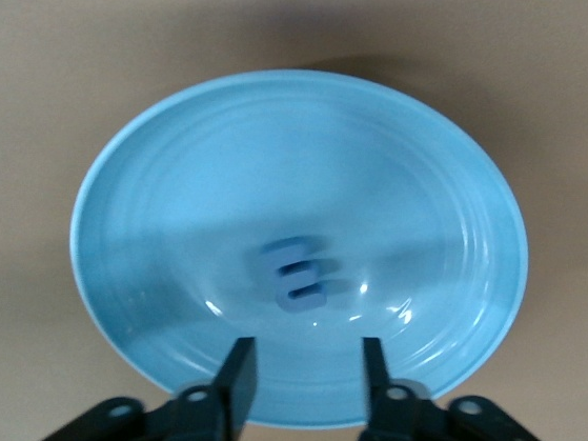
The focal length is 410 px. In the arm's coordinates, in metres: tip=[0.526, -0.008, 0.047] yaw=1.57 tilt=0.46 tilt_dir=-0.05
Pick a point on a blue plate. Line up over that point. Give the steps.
Blue plate: at (328, 168)
Where the gripper would land: (313, 287)
Error right in the picture ≈ 0.009 m
Error up in the picture ≈ 0.063 m
Picture right, in the arm's axes = (cos(yaw), sin(yaw)) = (cos(1.57), sin(1.57)) = (0.001, 1.000)
Picture up, in the arm's axes = (-sin(yaw), cos(yaw)) = (-1.000, 0.001)
Move = error right × picture right + error up × picture up = 0.009 × (0.001, 1.000) + 0.063 × (-1.000, 0.001) = (-0.063, 0.009) m
New position = tip + move = (0.526, -0.008) + (-0.063, 0.009) = (0.463, 0.001) m
Length of the move = √((-0.063)² + 0.009²) = 0.064 m
Lined up before moving (within 0.02 m)? 0.064 ≥ 0.02, so no
